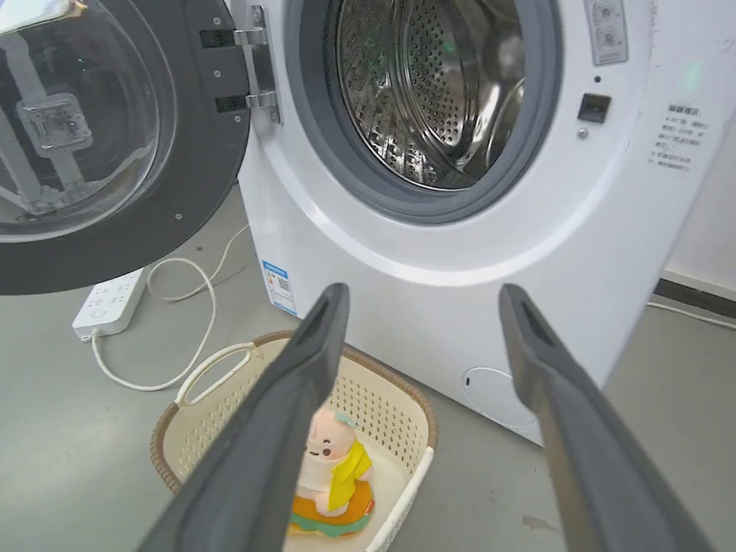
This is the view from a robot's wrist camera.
Query: Along the viewing direction, how far away is the drum at (425, 83) (centimetres)?
Result: 75.6
Query: Where along the depth axis is the door at (210, 192), counting from the camera (centimetres)?
Result: 54.2
Query: camera to the spot at pixel (366, 336) distance pls
I need it in centimetres.
Result: 65.0
Query: Less than 60 centimeters between the lens and the spot at pixel (70, 65)?
Result: Yes.
Query: If you measured straight from the door at (210, 192) to the machine at (417, 306) with a ruler, what would you get (centimetres)?
Result: 32.6
